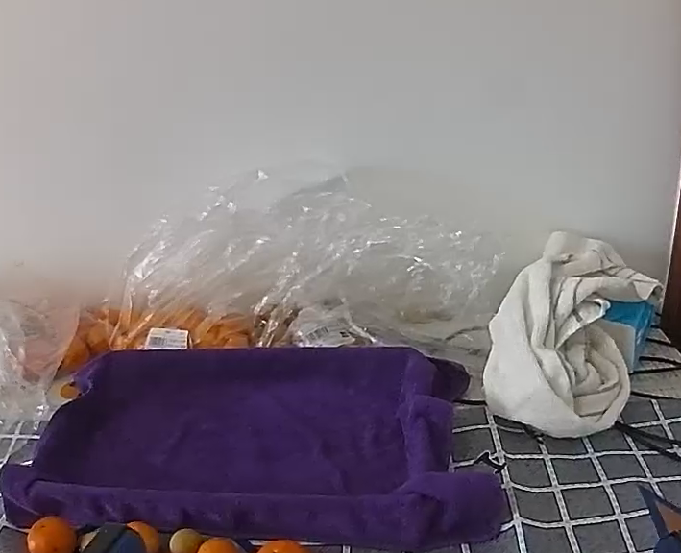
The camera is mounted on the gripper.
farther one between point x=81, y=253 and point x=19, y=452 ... Point x=81, y=253
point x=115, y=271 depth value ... 724 mm
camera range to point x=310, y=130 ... 660 mm
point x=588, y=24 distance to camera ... 599 mm
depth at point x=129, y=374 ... 587 mm
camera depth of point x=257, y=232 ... 671 mm
